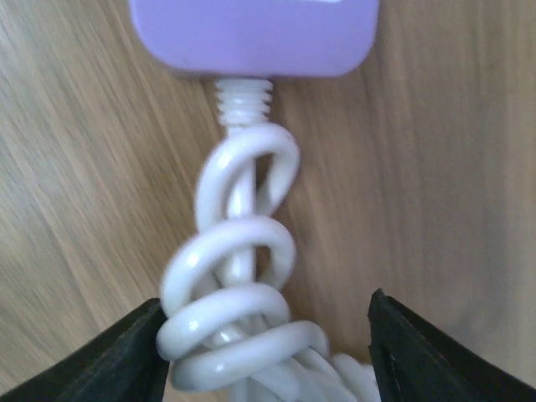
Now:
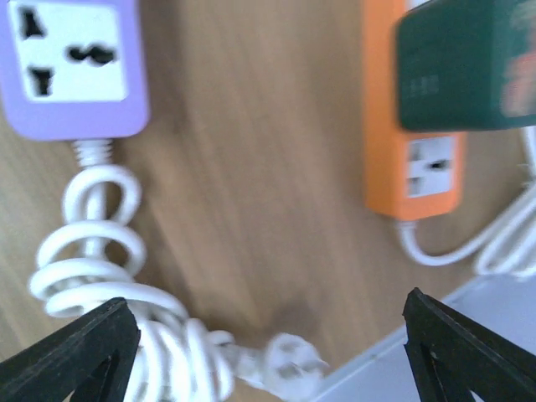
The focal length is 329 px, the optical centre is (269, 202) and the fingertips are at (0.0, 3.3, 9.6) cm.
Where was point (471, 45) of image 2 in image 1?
out of view
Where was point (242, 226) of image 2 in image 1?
[421, 230]
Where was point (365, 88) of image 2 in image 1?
out of view
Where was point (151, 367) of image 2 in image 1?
out of view
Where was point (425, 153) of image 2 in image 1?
out of view
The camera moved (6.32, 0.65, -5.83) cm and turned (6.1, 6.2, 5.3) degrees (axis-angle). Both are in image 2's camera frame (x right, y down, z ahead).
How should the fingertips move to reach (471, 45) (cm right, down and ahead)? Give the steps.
In image 1: out of view, so can't triangulate
Estimated depth ≈ 12.4 cm
Right of the camera = (x - centre x) × depth / focal length = (471 - 269) × 12.4 / 329 = 7.6 cm
Down from the camera = (y - centre y) × depth / focal length = (45 - 202) × 12.4 / 329 = -5.9 cm
From the fingertips = (right, down, depth) - fingertips = (7.6, -5.9, 12.4) - (0.0, 3.3, 9.6) = (7.6, -9.2, 2.8) cm
Between the fingers? no
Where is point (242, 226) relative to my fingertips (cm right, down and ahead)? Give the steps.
In image 1: (421, 230)
Lens distortion: small
Without the rotation = (421, 230) rotated by (-6.1, -6.2, -5.3) degrees = (385, 252)
Disparity in x = 385 - 242 = 143 px
Pixels from centre = 385 - 269 = 116 px
Depth = (focal length × move right - pixels from centre × move ahead) / disparity = (329 × 6.32 - 116 × (-5.83)) / 143 = (2079.28 - (-676.28)) / 143 = 2755.56 / 143 = 19.3 cm
Right of the camera = (x - centre x) × depth / focal length = (242 - 269) × 19.3 / 329 = -1.6 cm
Down from the camera = (y - centre y) × depth / focal length = (226 - 202) × 19.3 / 329 = 1.4 cm
From the fingertips = (right, down, depth) - fingertips = (-1.6, 1.4, 19.3) - (0.0, 3.3, 9.6) = (-1.6, -1.9, 9.7) cm
Between the fingers? no
